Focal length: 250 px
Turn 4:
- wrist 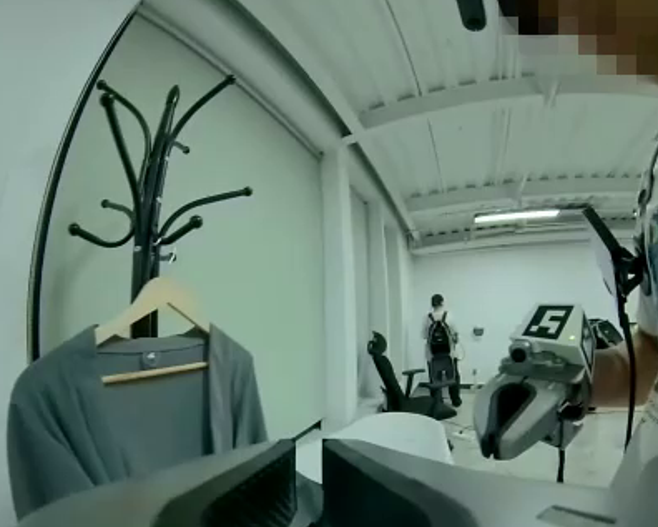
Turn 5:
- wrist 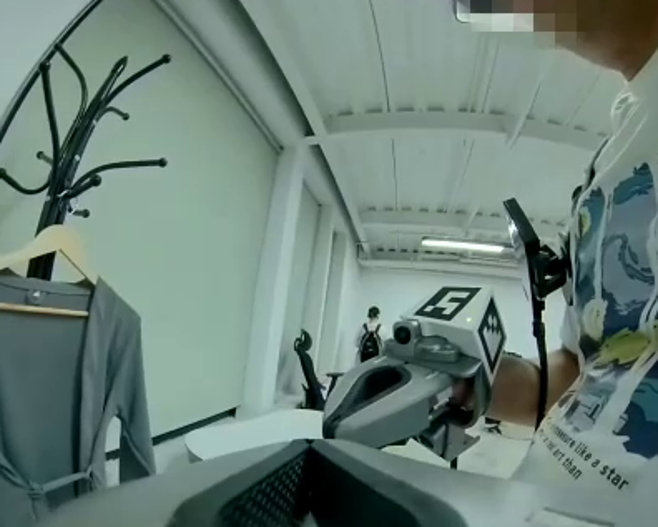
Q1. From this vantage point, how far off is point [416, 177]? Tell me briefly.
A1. 2.52 m from the camera.

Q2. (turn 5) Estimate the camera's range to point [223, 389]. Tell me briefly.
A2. 1.29 m.

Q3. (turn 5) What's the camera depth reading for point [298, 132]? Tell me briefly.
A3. 1.81 m.

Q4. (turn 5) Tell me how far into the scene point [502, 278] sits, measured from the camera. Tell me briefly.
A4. Its depth is about 3.77 m.

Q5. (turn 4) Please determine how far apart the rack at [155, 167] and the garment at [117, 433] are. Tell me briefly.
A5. Straight line: 0.45 m.

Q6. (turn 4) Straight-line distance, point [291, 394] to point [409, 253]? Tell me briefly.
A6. My estimate is 3.37 m.

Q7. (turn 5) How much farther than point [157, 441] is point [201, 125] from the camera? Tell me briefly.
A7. Around 0.31 m, I think.

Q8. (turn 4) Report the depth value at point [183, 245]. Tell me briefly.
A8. Roughly 0.85 m.

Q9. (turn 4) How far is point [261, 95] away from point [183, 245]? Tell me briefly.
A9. About 1.03 m apart.

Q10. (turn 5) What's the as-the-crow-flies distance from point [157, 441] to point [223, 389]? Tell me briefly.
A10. About 0.49 m apart.

